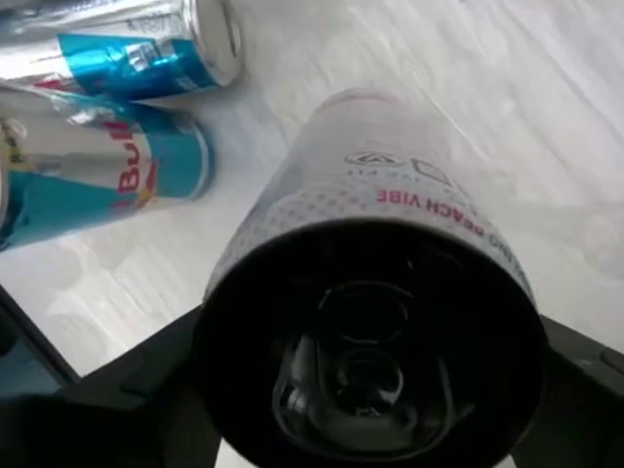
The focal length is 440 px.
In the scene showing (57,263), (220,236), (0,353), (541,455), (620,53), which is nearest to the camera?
(541,455)

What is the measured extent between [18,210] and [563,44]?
0.23 metres

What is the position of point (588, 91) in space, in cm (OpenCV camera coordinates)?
(12.7, -6.6, 19.9)

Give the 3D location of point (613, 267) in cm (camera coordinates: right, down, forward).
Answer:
(14.7, 1.7, 21.0)

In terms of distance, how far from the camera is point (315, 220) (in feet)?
0.22

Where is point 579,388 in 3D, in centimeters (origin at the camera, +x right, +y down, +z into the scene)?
(4.0, 2.3, 6.5)

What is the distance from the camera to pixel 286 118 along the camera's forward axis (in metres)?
0.23

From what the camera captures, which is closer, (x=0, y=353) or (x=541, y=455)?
(x=541, y=455)

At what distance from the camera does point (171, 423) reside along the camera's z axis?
0.06 meters

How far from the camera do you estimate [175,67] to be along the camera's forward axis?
19.6 centimetres

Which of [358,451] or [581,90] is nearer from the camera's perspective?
[358,451]

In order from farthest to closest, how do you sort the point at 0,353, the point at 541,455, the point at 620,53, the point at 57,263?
the point at 0,353
the point at 57,263
the point at 620,53
the point at 541,455

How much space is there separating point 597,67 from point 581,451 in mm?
192

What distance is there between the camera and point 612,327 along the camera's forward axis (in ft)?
0.71

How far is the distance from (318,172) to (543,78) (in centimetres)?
17.1

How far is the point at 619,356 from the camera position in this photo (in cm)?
6.7

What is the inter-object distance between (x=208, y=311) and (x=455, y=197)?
0.05 metres

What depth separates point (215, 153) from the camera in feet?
0.81

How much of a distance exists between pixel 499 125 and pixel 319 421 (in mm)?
182

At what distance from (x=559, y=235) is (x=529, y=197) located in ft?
0.08

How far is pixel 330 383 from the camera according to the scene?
7.6cm

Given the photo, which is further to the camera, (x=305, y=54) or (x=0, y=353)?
(x=0, y=353)

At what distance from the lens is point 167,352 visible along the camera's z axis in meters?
0.07
